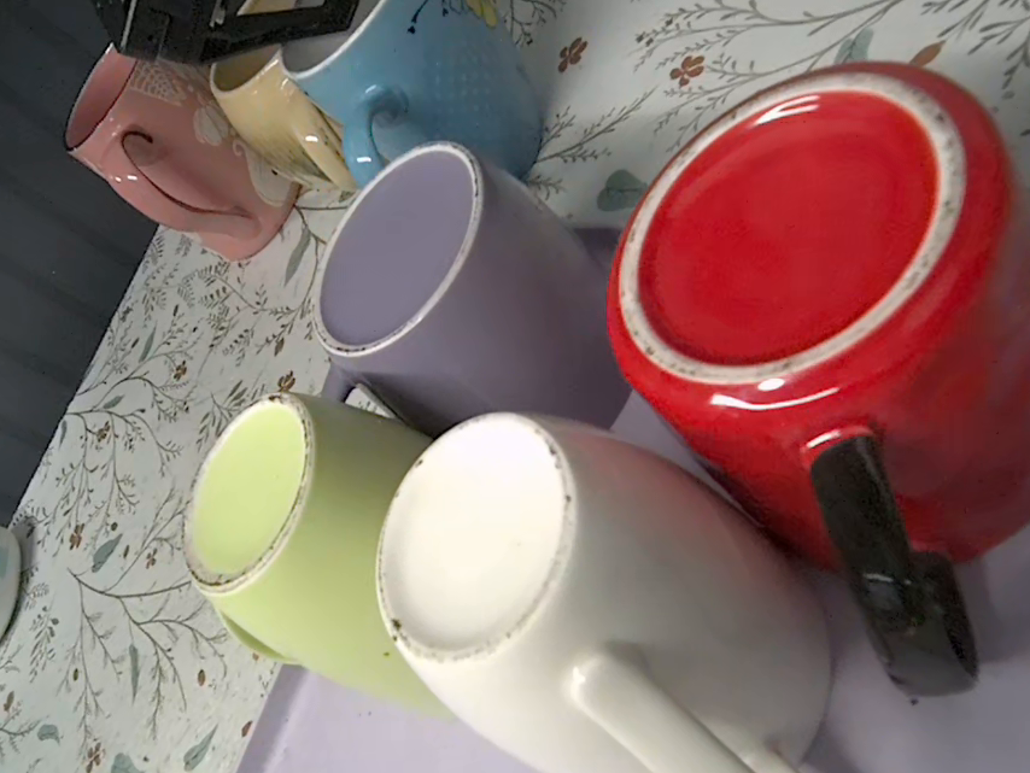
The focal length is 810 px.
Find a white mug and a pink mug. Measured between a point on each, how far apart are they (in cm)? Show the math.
White mug: at (597, 613), depth ≈ 15.2 cm
Pink mug: at (147, 130), depth ≈ 44.6 cm
Offset in the image plane ≈ 27.3 cm
Depth offset = 44.6 − 15.2 = 29.4 cm
Total distance = √(offset in the image plane² + depth offset²) = √(27.3² + 29.4²) = 40.1 cm
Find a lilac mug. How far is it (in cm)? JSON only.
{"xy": [461, 281], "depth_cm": 23.3}
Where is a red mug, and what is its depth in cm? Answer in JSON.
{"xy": [838, 316], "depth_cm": 15.2}
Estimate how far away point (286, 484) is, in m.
0.220
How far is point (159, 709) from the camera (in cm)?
40.6
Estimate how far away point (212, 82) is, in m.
0.427
